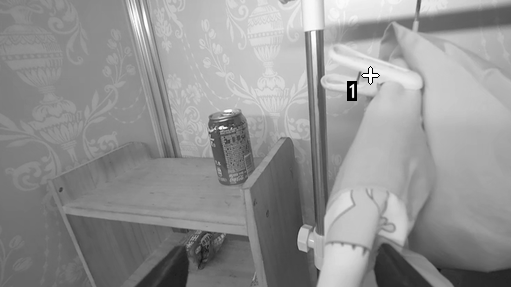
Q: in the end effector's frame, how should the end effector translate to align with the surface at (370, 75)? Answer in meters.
right by 0.057 meters / up by 0.048 meters
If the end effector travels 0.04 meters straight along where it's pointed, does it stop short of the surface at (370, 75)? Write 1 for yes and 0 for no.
1
